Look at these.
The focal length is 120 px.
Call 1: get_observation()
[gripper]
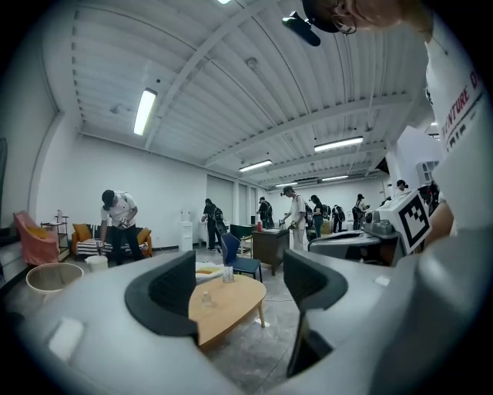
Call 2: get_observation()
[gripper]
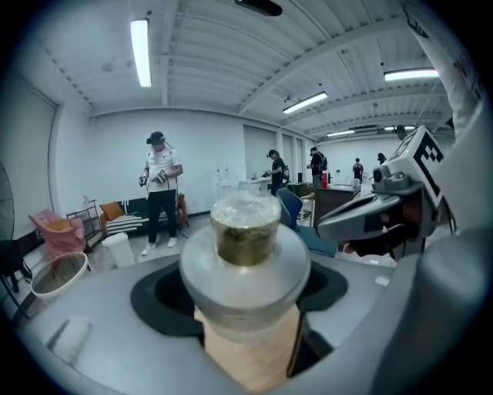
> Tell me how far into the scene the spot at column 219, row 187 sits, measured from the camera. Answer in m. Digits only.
2.58
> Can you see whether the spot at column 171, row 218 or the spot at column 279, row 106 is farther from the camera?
spot at column 279, row 106
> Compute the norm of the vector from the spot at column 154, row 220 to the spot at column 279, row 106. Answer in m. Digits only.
3.87
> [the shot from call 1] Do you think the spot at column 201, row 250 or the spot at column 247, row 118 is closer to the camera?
spot at column 247, row 118
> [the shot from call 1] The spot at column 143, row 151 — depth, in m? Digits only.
2.46
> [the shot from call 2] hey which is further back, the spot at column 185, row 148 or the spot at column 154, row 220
spot at column 185, row 148
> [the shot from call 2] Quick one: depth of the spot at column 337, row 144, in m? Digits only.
4.43
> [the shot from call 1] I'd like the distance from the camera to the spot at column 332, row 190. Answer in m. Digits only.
4.44
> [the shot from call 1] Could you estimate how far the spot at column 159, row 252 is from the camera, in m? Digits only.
2.48
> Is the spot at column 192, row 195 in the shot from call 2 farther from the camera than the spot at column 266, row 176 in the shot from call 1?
No.
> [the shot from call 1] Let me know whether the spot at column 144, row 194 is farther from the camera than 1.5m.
Yes.
